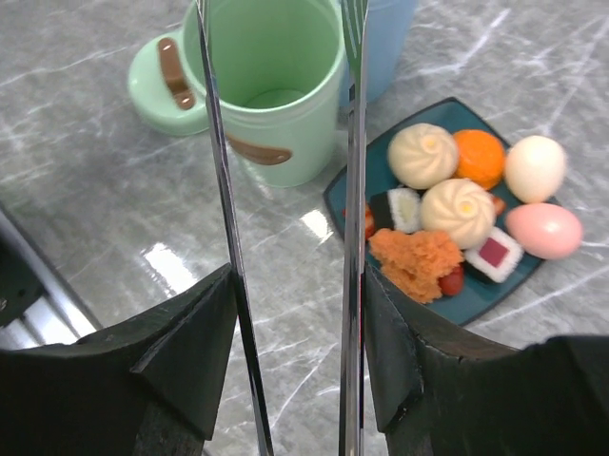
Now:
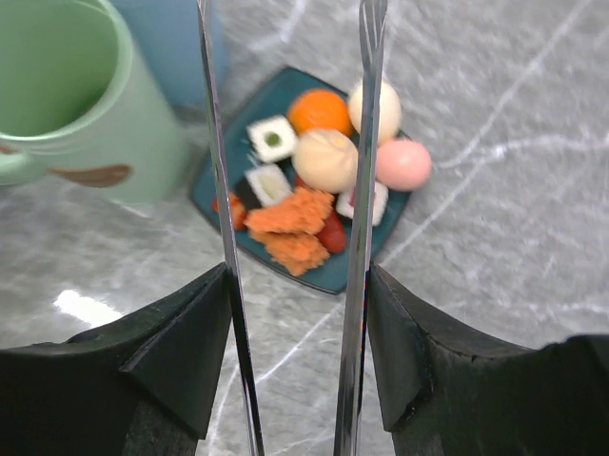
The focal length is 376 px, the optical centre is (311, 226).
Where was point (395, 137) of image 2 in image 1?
[546, 200]
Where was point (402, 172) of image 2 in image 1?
[545, 238]
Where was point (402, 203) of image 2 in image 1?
[530, 269]
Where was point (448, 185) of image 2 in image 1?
[584, 266]
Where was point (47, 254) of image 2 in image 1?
[182, 205]
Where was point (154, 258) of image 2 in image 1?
[271, 241]
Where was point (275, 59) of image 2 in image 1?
[440, 87]
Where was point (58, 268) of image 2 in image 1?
[187, 220]
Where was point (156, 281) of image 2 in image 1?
[267, 262]
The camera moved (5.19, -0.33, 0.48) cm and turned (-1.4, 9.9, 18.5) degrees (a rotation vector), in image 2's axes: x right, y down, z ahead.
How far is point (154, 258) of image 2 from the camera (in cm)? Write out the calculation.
Match in image 1: (271, 241)
Lens distortion: small
Corrected for the turn = (271, 241) rotated by (1.4, -9.9, -18.5) degrees = (210, 255)
Parallax in x = 210 − 154 = 56 px
Pixels from centre = 210 − 311 = -101 px
Depth = (focal length × move right − pixels from centre × move ahead) / parallax = (376 × 5.19 − (-101) × 0.48) / 56 = (1951.44 − (-48.48)) / 56 = 1999.92 / 56 = 35.7 cm
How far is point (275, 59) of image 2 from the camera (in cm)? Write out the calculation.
Match in image 1: (440, 87)
Lens distortion: small
Corrected for the turn = (440, 87) rotated by (1.4, -9.9, -18.5) degrees = (323, 58)
Parallax in x = 323 − 275 = 48 px
Pixels from centre = 323 − 311 = 12 px
Depth = (focal length × move right − pixels from centre × move ahead) / parallax = (376 × 5.19 − 12 × 0.48) / 48 = (1951.44 − 5.76) / 48 = 1945.68 / 48 = 40.5 cm
